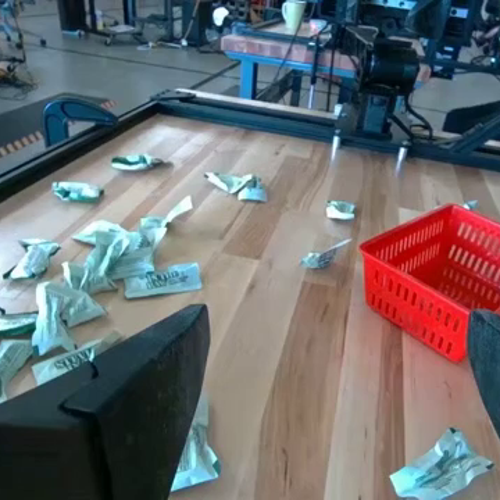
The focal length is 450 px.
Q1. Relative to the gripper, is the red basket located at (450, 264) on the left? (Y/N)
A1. N.

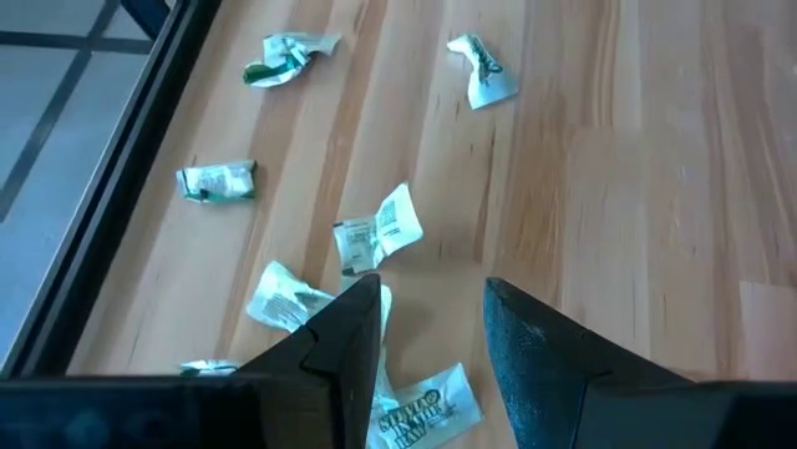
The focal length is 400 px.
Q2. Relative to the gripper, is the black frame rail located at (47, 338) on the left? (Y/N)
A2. Y.

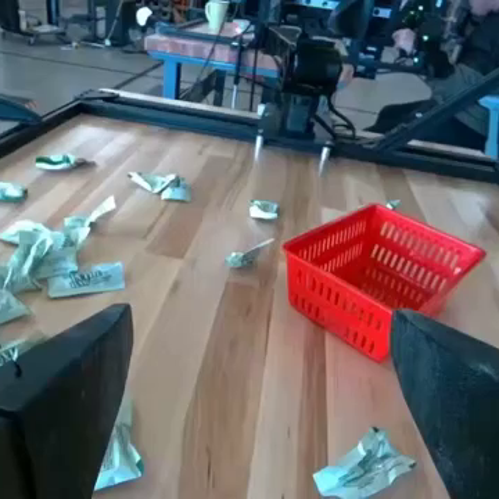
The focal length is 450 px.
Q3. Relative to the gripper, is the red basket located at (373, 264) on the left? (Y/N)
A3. N.

